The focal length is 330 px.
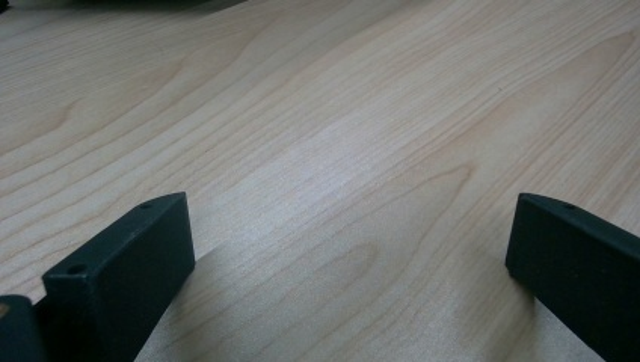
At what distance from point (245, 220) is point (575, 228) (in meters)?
0.10

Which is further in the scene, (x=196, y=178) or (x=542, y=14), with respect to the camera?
(x=542, y=14)

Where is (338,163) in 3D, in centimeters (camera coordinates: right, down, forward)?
(0.8, -0.7, 13.8)

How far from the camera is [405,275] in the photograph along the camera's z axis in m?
0.11

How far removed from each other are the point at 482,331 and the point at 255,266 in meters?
0.07

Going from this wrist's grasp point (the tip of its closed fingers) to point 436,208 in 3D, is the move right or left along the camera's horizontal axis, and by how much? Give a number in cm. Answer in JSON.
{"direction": "right", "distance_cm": 3.5}

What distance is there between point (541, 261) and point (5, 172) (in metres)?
0.19

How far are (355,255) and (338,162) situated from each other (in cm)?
4.2

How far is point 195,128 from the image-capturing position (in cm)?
14.7

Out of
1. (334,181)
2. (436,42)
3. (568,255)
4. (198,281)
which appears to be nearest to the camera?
(568,255)

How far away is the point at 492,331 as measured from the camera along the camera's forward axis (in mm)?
100

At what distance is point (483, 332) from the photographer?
100 millimetres

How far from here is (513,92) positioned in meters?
0.17

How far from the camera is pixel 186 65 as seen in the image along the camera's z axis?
0.18 meters

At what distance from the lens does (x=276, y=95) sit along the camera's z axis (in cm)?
16.2

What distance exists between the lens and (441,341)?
0.322 ft

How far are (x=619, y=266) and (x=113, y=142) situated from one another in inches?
6.64

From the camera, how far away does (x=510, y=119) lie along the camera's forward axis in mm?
153

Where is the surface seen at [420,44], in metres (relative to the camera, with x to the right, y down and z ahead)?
(0.058, -0.080, 0.190)

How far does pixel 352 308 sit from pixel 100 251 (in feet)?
0.24

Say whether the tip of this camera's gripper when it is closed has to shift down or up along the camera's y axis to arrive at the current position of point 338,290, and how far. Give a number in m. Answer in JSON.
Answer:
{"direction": "down", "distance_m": 0.028}

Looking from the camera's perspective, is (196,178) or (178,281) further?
(196,178)

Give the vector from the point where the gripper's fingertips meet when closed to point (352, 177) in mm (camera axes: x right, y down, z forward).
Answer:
(3, -9, 20)

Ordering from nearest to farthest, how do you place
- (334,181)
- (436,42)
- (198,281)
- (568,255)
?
(568,255) → (198,281) → (334,181) → (436,42)

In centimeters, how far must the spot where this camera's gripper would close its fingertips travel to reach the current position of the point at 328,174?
2.4

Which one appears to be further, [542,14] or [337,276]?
[542,14]

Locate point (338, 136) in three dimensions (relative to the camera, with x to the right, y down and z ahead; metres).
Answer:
(0.008, -0.020, 0.147)
